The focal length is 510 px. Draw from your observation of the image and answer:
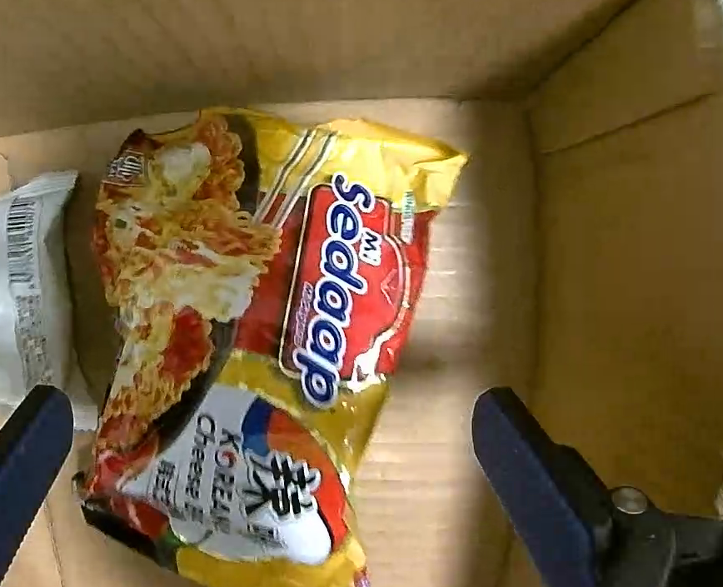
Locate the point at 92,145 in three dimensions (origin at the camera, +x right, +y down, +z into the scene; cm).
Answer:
(-8.8, -4.9, 14.9)

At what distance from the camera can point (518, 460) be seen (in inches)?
3.70

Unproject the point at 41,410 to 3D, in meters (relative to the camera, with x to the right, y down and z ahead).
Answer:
(-0.063, 0.026, 0.088)

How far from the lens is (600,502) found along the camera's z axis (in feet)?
0.245

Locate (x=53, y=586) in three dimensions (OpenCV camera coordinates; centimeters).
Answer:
(-13.0, 13.8, 17.5)

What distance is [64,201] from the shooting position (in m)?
0.146

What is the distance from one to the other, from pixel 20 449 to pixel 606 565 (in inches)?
3.94

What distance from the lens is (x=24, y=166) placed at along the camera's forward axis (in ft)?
0.492

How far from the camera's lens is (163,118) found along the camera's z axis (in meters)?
0.147

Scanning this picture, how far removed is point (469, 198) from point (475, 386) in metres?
0.061

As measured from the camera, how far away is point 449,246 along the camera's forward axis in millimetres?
163

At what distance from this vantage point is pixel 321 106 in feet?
0.490

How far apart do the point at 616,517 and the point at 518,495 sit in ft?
0.081

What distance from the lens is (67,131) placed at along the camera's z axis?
0.148 meters

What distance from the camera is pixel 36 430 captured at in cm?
8.4
